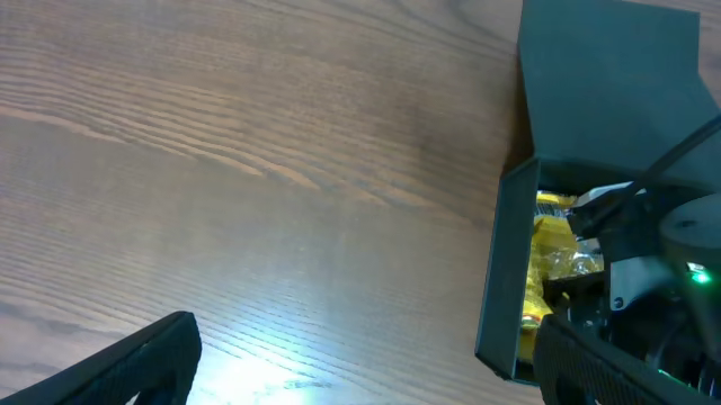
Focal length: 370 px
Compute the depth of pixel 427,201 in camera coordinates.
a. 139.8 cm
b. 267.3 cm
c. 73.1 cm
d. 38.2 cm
d
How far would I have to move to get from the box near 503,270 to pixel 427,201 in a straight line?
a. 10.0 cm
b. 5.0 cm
a
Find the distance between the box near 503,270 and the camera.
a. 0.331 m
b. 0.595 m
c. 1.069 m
a
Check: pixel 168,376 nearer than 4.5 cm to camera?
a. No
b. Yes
a
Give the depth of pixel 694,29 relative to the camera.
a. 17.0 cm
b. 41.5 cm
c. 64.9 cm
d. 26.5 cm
b
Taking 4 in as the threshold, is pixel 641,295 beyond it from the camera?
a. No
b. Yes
b
